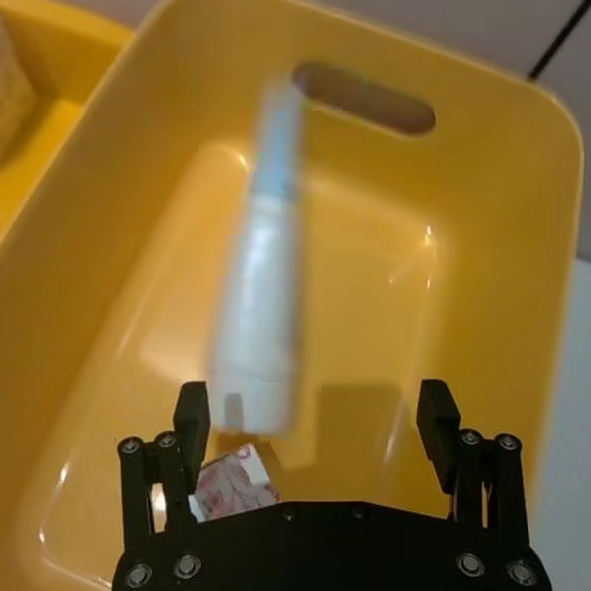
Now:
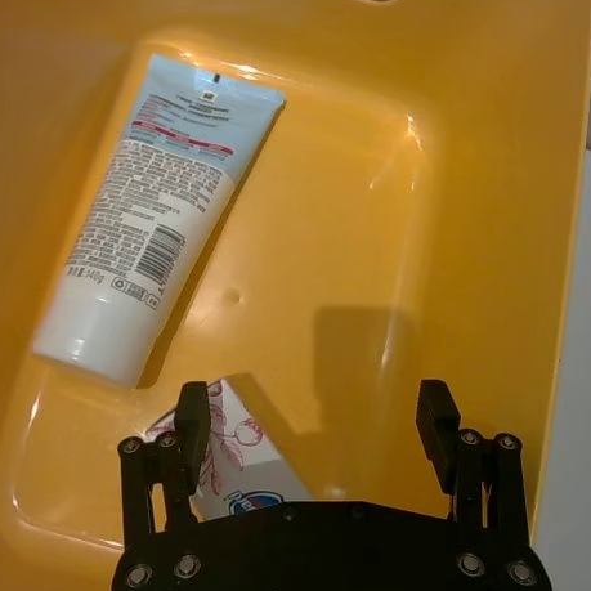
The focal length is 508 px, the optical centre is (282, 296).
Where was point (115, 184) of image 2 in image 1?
moved
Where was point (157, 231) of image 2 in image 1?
moved
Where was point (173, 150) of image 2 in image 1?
moved
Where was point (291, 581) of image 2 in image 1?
on the gripper
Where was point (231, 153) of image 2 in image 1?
moved
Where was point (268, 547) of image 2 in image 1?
on the gripper
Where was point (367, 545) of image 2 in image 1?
on the gripper
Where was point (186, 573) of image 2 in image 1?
on the gripper
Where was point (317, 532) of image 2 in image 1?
on the gripper
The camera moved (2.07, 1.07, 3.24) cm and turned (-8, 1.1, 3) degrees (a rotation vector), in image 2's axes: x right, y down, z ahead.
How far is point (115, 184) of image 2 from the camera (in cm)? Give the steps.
In image 1: it moved, so can't triangulate
Depth ≈ 23.7 cm
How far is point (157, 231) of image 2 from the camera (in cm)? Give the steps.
In image 1: it moved, so can't triangulate
Depth ≈ 23.0 cm
